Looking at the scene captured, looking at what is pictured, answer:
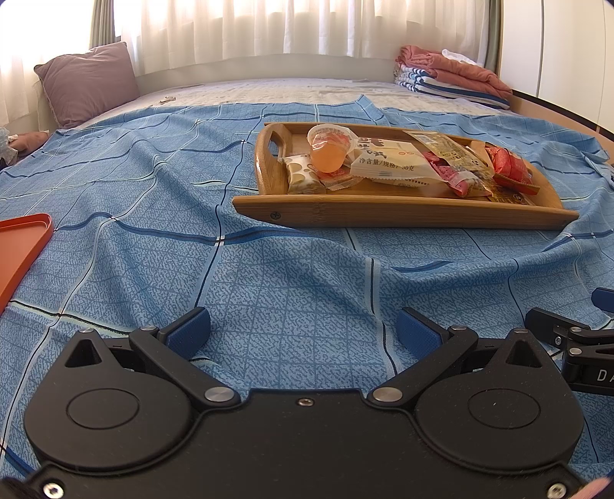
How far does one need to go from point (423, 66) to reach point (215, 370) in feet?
4.755

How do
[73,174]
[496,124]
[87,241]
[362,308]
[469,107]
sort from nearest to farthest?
[362,308]
[87,241]
[73,174]
[496,124]
[469,107]

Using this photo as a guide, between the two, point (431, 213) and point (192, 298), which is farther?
point (431, 213)

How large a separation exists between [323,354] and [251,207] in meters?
0.122

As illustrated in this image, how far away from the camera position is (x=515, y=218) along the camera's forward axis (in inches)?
8.64

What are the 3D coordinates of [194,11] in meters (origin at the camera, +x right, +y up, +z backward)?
(-0.607, 1.256, -1.094)

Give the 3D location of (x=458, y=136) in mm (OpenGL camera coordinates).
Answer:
(260, 179, -417)

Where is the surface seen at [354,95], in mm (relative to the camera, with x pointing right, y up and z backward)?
(168, 506, -892)

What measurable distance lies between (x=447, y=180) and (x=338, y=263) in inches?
6.34

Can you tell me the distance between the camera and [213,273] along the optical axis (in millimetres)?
173

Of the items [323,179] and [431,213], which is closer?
[431,213]

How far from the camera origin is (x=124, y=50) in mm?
1078

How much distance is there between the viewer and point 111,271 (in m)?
0.153

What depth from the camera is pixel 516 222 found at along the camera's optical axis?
0.728ft

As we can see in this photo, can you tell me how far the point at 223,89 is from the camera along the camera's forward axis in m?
1.040

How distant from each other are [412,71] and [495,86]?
17.54 inches

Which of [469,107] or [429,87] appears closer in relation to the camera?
[469,107]

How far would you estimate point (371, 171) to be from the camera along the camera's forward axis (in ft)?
0.810

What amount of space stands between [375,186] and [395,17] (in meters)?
1.593

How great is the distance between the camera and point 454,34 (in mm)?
1220

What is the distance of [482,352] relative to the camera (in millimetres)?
75

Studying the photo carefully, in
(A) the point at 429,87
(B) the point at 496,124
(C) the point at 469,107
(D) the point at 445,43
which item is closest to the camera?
(B) the point at 496,124

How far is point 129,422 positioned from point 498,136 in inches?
30.17
